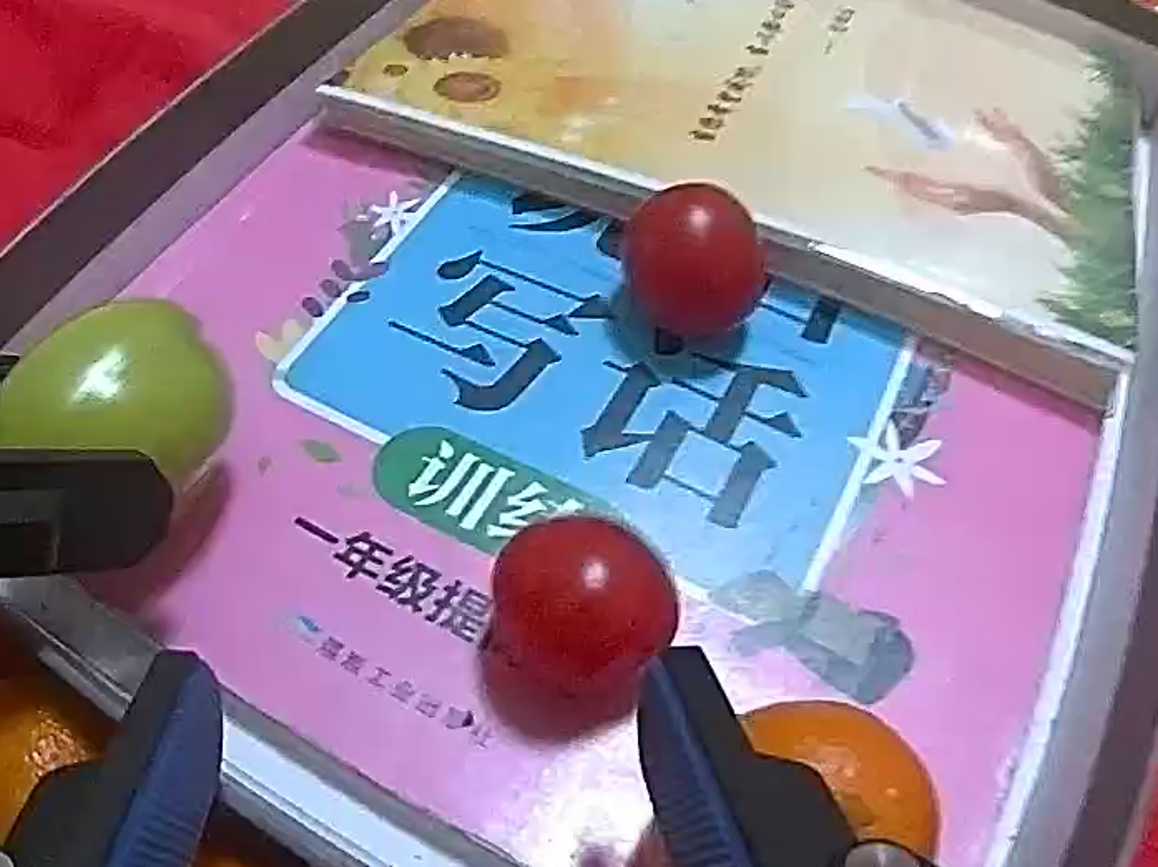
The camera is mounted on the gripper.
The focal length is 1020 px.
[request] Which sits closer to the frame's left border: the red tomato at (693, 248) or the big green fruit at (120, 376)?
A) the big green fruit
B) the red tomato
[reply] A) the big green fruit
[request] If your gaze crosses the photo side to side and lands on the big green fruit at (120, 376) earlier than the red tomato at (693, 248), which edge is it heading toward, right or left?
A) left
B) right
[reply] B) right
